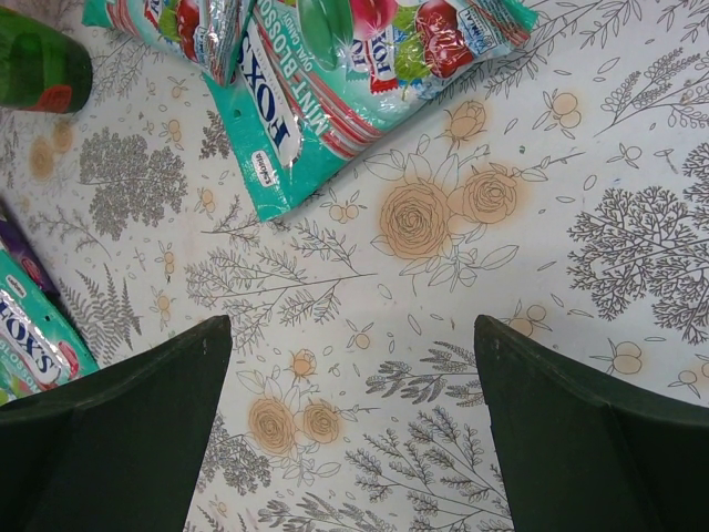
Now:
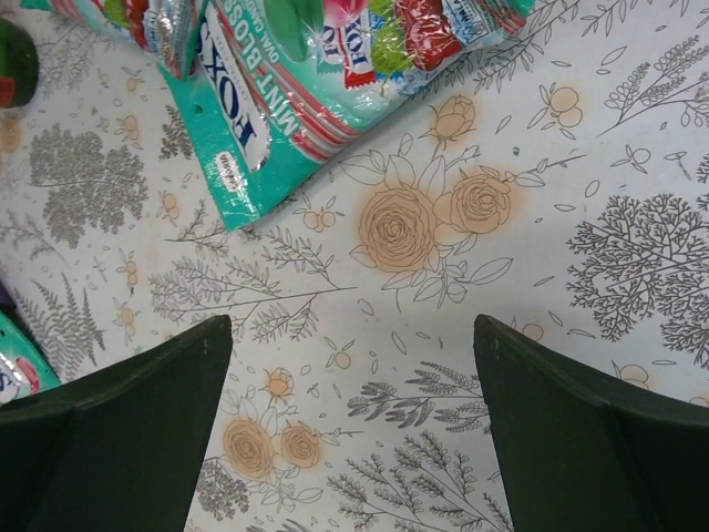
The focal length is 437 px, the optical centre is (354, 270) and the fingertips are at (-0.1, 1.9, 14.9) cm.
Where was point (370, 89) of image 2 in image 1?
[393, 94]
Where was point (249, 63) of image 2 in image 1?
[286, 72]
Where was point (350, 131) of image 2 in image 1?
[374, 131]
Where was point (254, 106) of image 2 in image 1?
[288, 110]
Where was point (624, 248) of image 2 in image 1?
[618, 236]
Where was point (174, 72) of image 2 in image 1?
[218, 80]
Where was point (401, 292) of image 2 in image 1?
[417, 277]
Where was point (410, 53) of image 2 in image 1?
[428, 63]
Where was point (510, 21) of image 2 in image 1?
[516, 35]
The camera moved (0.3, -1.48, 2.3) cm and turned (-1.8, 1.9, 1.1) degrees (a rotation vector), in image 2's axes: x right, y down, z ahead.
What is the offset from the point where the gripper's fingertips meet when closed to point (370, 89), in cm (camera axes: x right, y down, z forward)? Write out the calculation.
In image 1: (393, 94)
Lens distortion: small
With the camera's turn undone = (393, 94) rotated by (1.8, -1.9, -1.1) degrees = (375, 78)
Disparity in y = 78 - 89 = -11 px
Pixels from centre = 78 - 270 = -192 px
Depth = (focal length · move down - pixels from centre · move ahead) / disparity = (437 · (-1.48) - (-192) · 2.3) / (-11) = (-646.76 - (-441.6)) / (-11) = -205.16 / (-11) = 18.7 cm
Right of the camera = (x - centre x) · depth / focal length = (370 - 354) · 18.7 / 437 = 0.7 cm
Down from the camera = (y - centre y) · depth / focal length = (89 - 270) · 18.7 / 437 = -7.7 cm
Offset = (right, down, depth) - fingertips = (0.7, -7.7, 18.7) - (-0.1, 1.9, 14.9) = (0.8, -9.6, 3.8) cm
If I closed now, would that point be between the fingertips? no
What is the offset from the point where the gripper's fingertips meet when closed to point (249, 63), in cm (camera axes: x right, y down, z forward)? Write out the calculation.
In image 1: (286, 72)
Lens distortion: small
With the camera's turn undone = (286, 72) rotated by (1.8, -1.9, -1.1) degrees = (266, 55)
Disparity in x = 266 - 249 = 17 px
Pixels from centre = 266 - 354 = -88 px
Depth = (focal length · move right - pixels from centre · move ahead) / disparity = (437 · 0.3 - (-88) · 2.3) / 17 = (131.1 - (-202.4)) / 17 = 333.5 / 17 = 19.6 cm
Right of the camera = (x - centre x) · depth / focal length = (249 - 354) · 19.6 / 437 = -4.7 cm
Down from the camera = (y - centre y) · depth / focal length = (63 - 270) · 19.6 / 437 = -9.3 cm
Offset = (right, down, depth) - fingertips = (-4.7, -9.3, 19.6) - (-0.1, 1.9, 14.9) = (-4.6, -11.2, 4.7) cm
If I closed now, would that point be between the fingertips? no
